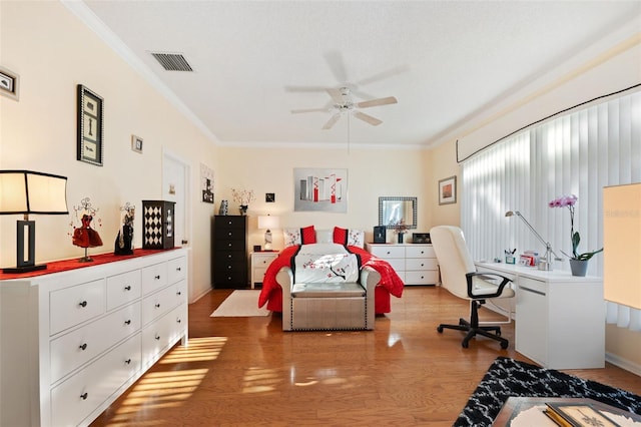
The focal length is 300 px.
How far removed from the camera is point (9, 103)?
162 cm

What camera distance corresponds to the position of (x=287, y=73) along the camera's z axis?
3000 millimetres

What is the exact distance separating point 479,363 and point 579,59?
111 inches

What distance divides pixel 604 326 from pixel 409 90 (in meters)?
2.86

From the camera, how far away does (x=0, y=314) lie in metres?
1.31

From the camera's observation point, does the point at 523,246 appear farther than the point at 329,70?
Yes

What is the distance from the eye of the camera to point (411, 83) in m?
3.24

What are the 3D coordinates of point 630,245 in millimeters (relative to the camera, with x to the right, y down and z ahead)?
(713, 73, 684)

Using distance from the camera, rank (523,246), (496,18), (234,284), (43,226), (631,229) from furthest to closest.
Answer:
(234,284) → (523,246) → (496,18) → (43,226) → (631,229)

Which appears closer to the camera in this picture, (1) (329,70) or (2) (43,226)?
(2) (43,226)

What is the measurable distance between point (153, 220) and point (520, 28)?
3375 mm

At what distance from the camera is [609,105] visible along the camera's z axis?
8.16 ft

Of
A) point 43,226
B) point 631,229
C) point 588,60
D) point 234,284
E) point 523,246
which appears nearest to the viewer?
point 631,229

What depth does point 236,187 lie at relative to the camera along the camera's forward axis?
5.79 m

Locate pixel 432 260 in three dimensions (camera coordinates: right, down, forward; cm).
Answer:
(207, 86, 550)

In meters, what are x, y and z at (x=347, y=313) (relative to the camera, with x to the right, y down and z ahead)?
(0.29, 1.10, 3.28)

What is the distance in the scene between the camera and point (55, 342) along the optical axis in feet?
4.64

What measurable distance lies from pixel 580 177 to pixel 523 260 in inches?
37.7

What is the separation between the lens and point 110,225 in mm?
2482

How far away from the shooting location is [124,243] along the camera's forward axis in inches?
86.7

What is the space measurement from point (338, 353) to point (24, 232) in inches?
92.5

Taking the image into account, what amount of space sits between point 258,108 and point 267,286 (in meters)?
2.31

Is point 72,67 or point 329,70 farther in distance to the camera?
point 329,70
